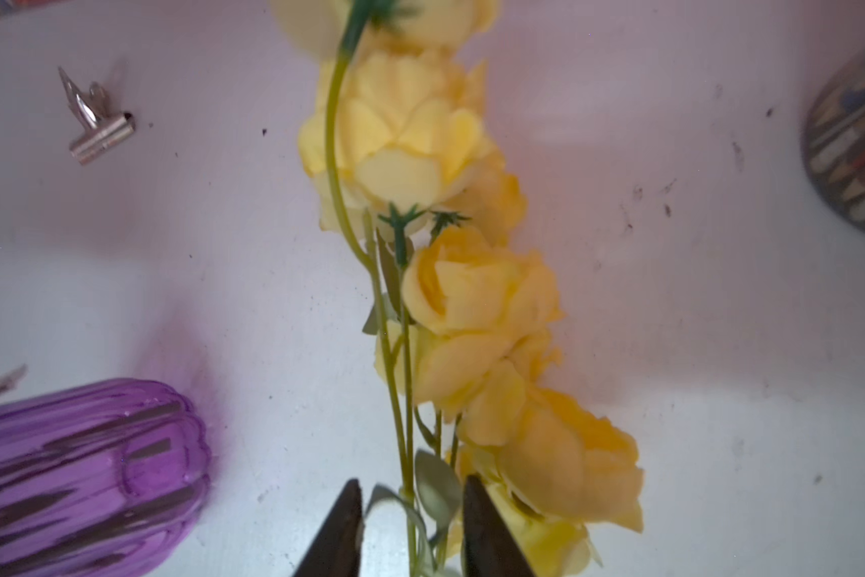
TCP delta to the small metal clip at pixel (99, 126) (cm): left: 25.9, up: 8.5 and forward: 23.8
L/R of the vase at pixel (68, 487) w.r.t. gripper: left
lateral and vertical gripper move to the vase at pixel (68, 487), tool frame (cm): left: 15.9 and down: 5.0
